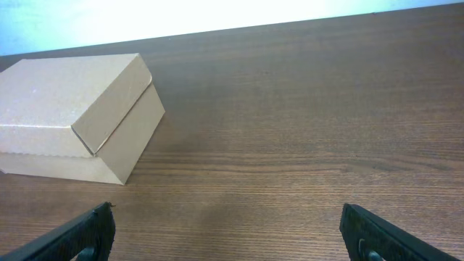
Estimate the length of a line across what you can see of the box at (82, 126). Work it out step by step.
Physical size ≈ 16.0 cm
Opposite edges: (82, 56), (82, 180)
Size in pixels = 180 - 56 = 124 px
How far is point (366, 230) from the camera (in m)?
0.08
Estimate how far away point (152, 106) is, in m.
0.33
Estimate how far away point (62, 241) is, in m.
0.07
